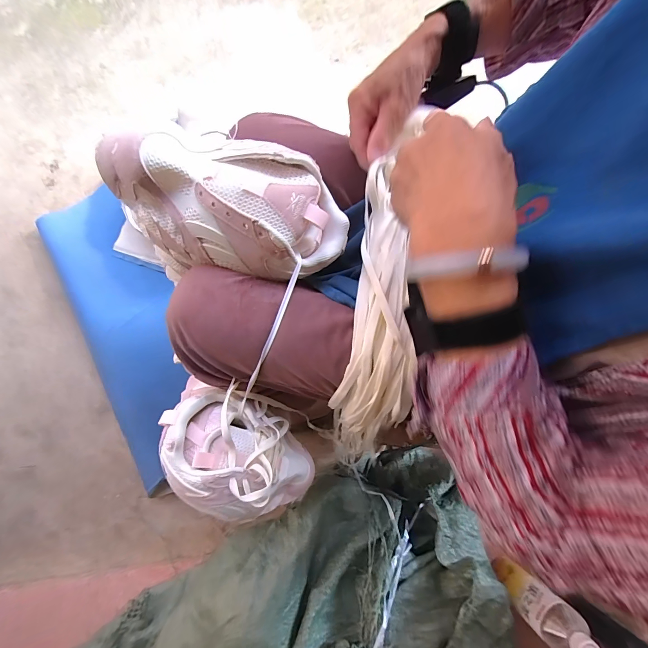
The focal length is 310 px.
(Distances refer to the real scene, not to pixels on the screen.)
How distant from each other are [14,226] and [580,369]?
1.374m

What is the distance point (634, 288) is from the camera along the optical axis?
0.517 feet

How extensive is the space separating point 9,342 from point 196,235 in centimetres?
87.6

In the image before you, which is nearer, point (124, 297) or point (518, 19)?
point (518, 19)

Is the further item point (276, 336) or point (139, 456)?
point (139, 456)

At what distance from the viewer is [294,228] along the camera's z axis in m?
0.290

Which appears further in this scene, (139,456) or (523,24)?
(139,456)

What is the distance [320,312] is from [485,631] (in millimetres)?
548

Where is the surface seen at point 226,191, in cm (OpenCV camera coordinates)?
(-8.7, -11.8, 27.6)

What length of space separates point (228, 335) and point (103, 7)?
206.0cm

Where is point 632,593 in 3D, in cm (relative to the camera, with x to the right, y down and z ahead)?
(14.1, 12.3, 14.1)

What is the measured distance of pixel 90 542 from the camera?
25.26 inches

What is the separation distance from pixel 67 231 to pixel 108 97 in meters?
0.653

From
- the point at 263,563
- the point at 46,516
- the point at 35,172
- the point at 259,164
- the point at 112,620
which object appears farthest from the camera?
the point at 35,172

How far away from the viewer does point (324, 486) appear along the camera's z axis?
54.0 centimetres

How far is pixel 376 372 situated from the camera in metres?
0.302

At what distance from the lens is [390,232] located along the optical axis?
0.329m

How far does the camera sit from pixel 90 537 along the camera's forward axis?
2.115ft

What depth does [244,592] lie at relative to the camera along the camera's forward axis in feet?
1.419

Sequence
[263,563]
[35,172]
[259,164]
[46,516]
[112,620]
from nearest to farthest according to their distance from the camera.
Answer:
[259,164] < [263,563] < [112,620] < [46,516] < [35,172]

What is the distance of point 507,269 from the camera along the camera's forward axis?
16.0cm

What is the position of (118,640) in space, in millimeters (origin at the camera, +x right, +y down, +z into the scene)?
(-365, 563, 547)

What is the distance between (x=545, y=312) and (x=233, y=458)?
0.326 meters
